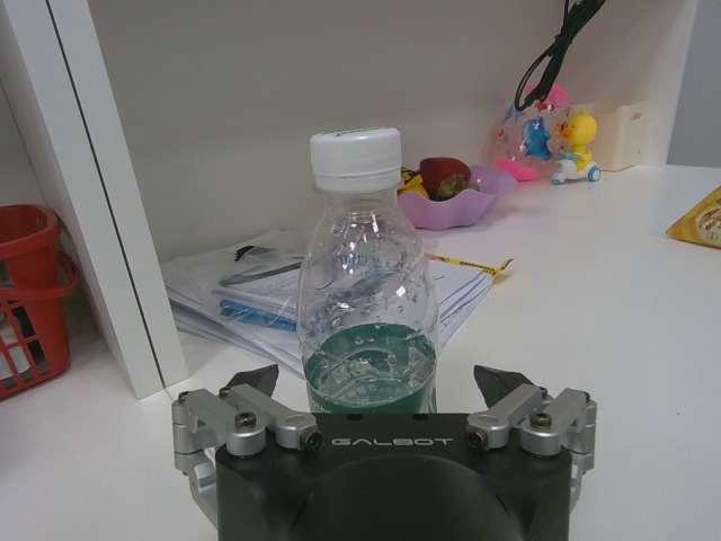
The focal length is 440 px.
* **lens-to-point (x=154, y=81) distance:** 48.0 cm.
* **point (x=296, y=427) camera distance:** 12.3 cm.
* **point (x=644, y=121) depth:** 86.1 cm.
